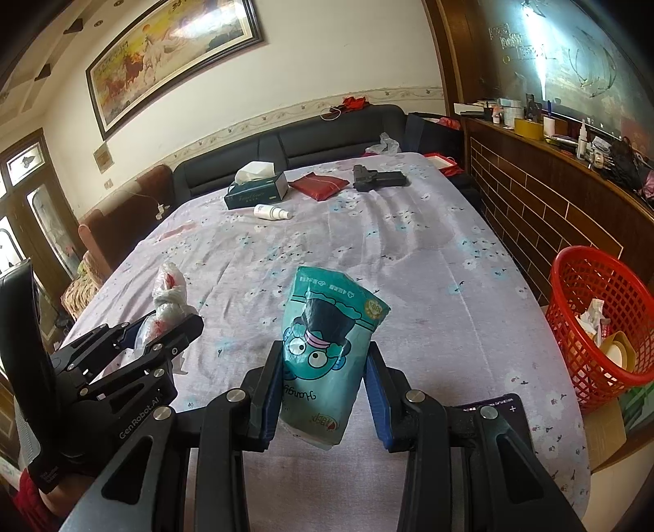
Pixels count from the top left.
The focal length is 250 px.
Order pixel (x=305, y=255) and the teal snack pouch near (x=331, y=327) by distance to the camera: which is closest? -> teal snack pouch near (x=331, y=327)
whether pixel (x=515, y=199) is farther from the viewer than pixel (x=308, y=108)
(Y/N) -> N
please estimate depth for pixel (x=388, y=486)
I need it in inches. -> 5.2
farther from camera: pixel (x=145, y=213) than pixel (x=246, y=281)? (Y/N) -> Y
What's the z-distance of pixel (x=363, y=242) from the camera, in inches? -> 14.1
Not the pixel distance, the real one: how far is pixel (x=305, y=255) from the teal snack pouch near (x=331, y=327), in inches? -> 10.4
